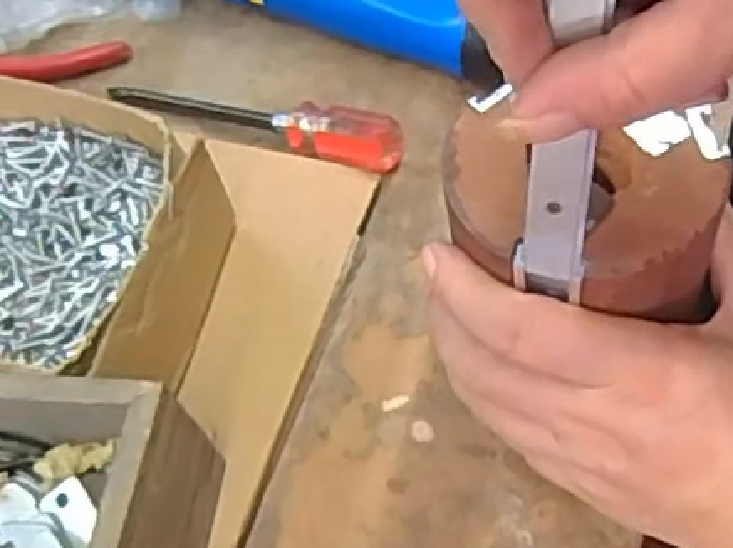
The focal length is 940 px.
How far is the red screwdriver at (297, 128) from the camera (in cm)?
39.4
